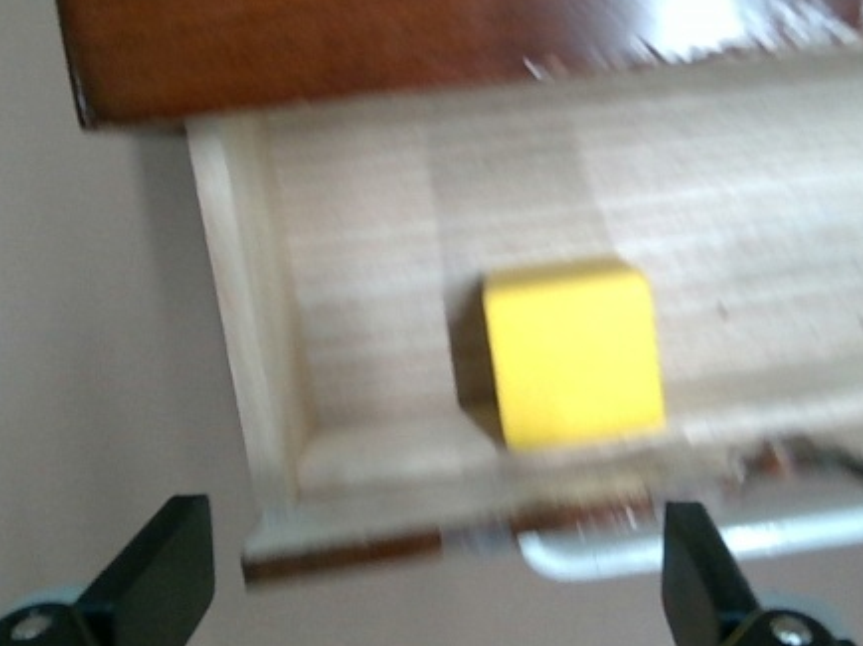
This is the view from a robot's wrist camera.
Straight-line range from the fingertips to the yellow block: 3.4 inches.
